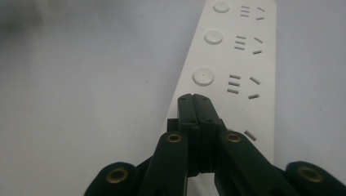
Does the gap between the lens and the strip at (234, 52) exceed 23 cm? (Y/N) N
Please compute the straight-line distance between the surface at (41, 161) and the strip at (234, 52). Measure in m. ~0.172 m
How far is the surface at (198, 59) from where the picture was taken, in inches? ~5.6 in
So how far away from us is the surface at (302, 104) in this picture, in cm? ~15.5 cm
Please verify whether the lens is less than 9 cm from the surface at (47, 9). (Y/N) N
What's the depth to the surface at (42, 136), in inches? ~5.6 in
